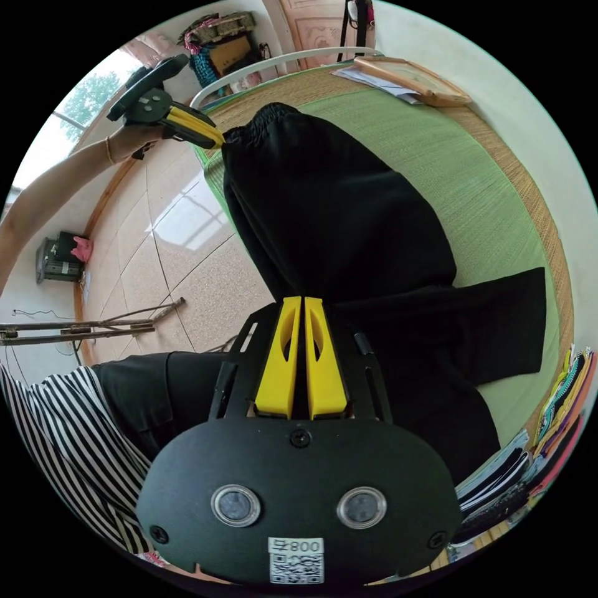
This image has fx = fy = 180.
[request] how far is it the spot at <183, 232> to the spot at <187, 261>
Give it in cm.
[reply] Just about 25.3cm.
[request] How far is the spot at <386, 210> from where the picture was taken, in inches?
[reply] 10.3in from the camera.
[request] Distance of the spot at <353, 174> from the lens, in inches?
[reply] Looks like 11.0in.
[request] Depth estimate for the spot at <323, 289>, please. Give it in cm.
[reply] Depth: 28.4cm.
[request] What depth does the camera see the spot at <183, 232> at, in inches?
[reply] The camera is 42.3in from the spot at <183, 232>.
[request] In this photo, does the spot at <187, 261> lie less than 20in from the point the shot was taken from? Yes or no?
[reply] no
